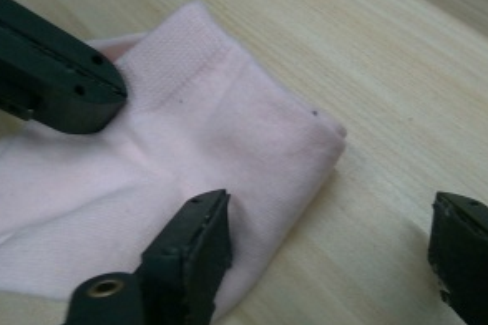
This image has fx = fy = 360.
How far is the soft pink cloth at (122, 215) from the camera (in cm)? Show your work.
True span ≈ 7.5 cm
Edges: (51, 297), (254, 65)
Span in pixels = sqrt((254 - 51)^2 + (297 - 65)^2) = 308 px
Distance = focal length * true span / span in pixels = 360 * 7.5 / 308 = 8.8 cm
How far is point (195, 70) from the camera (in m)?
0.100
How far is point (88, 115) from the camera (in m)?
0.102
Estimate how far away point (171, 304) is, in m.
0.063
